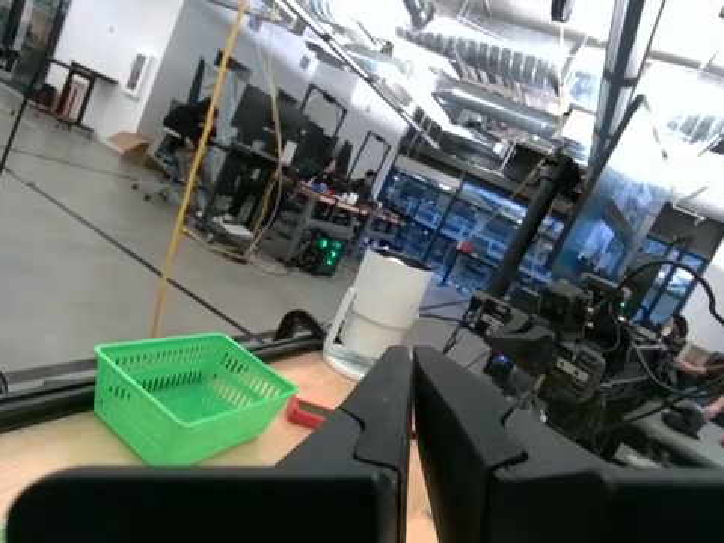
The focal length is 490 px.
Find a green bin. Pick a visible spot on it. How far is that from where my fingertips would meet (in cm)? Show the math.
Where the fingertips would meet: pixel (407, 361), depth: about 11.0 cm
Green bin: pixel (189, 397), depth: about 47.0 cm
Ahead = object depth - fingertip depth = 47.0 - 11.0 = 36.0 cm
Right of the fingertips: about -17.7 cm
Down from the fingertips: about 9.8 cm
Straight-line distance = sqrt(ahead^2 + right^2 + down^2) = sqrt(36.0^2 + (-17.7)^2 + 9.8^2) = 41.3 cm
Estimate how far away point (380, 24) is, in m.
4.205
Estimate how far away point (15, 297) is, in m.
2.094
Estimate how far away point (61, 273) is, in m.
2.489
